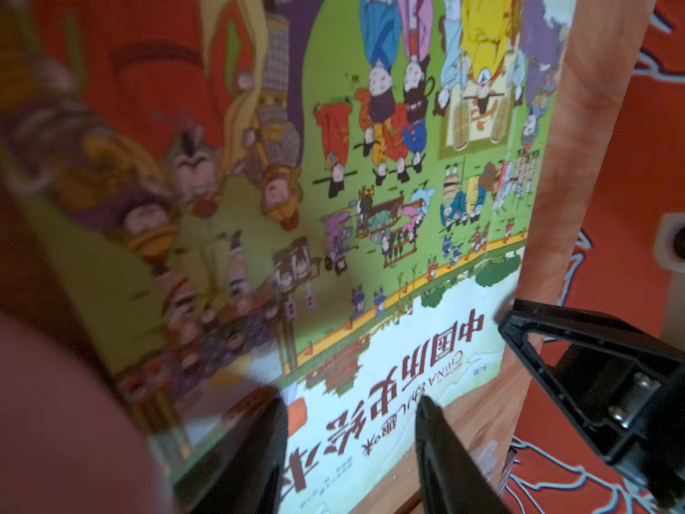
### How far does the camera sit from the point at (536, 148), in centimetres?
Measured from the camera, the point at (536, 148) is 15.8cm away.

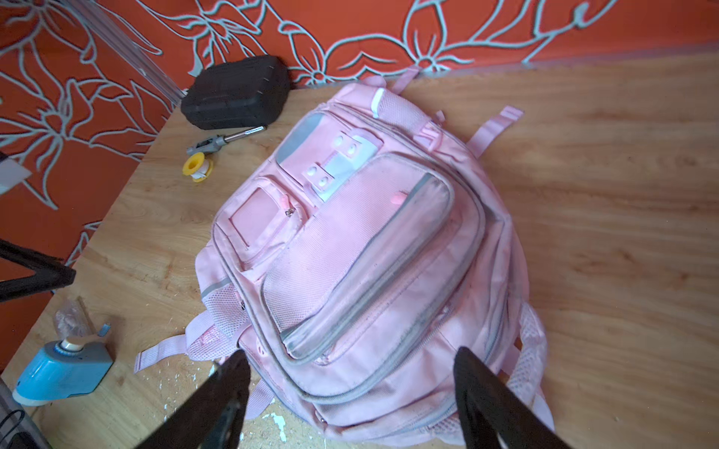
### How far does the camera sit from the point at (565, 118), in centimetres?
Measured from the camera, the point at (565, 118) is 33.3cm away.

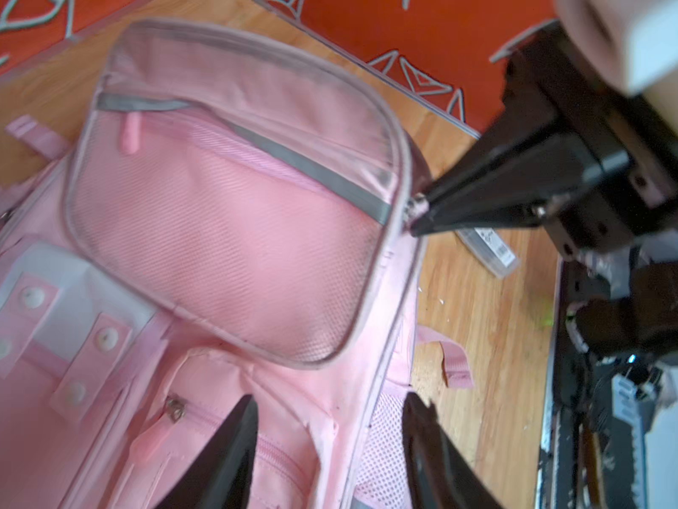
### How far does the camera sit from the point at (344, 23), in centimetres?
Measured from the camera, the point at (344, 23) is 51.6cm away.

